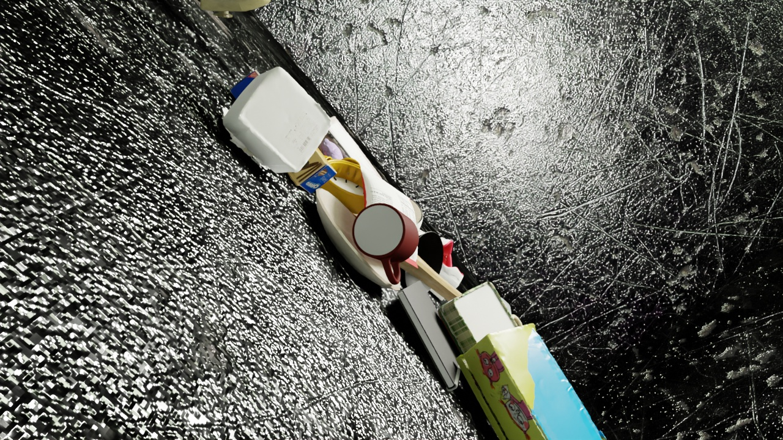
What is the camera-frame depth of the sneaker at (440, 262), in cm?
133.0
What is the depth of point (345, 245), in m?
0.81
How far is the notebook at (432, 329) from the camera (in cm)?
85.5
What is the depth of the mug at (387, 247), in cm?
76.5
